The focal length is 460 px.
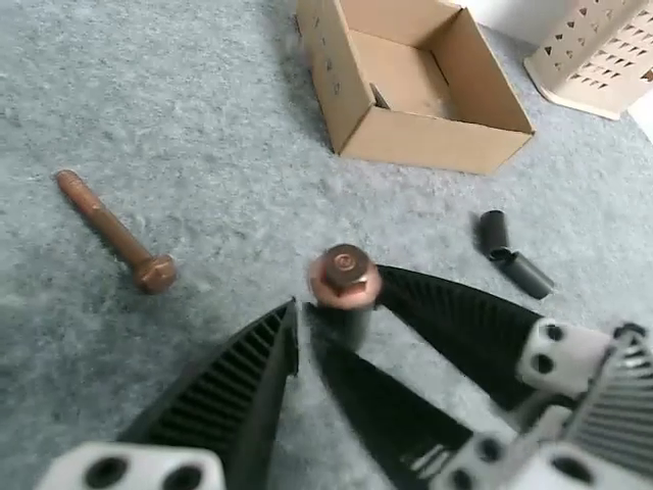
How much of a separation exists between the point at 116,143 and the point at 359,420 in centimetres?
20.2

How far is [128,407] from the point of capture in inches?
7.37

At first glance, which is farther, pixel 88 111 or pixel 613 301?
pixel 613 301

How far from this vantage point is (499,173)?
39.4 cm

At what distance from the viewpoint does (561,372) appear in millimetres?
117

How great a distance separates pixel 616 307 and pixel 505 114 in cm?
17.6

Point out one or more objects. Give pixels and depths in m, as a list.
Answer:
- upright black sleeve [348,319]: 0.134 m
- copper bolt [345,274]: 0.128 m
- cardboard box [408,138]: 0.315 m
- loose bolt [110,230]: 0.214 m
- grey carpet [204,102]: 0.290 m

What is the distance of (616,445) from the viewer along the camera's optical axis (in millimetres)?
91

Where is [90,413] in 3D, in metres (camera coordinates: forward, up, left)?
(0.180, -0.067, 0.093)

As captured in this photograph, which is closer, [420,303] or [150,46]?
[420,303]

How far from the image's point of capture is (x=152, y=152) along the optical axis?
0.835 feet

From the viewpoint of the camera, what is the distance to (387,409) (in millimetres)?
120

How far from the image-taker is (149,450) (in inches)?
2.91

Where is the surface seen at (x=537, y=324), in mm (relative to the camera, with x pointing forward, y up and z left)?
(128, -22, -58)

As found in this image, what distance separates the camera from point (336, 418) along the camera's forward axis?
0.724ft

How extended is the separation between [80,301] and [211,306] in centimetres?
5.6

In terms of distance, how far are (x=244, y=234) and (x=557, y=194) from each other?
30.4cm

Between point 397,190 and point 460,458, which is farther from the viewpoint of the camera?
point 397,190
